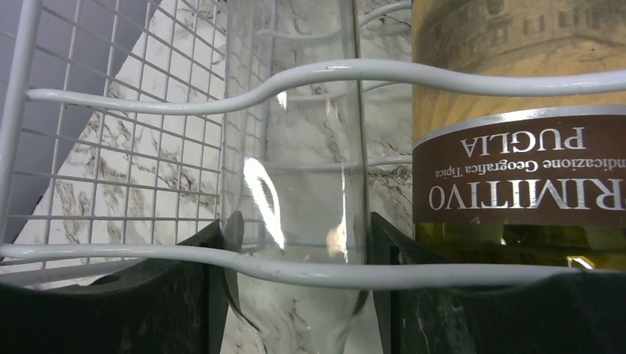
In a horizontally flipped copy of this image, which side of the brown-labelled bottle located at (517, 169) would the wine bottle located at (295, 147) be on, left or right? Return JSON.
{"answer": "right"}
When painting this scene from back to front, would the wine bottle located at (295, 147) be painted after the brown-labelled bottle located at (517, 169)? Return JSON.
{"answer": "no"}
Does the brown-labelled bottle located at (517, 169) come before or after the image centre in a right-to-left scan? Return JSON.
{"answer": "before"}
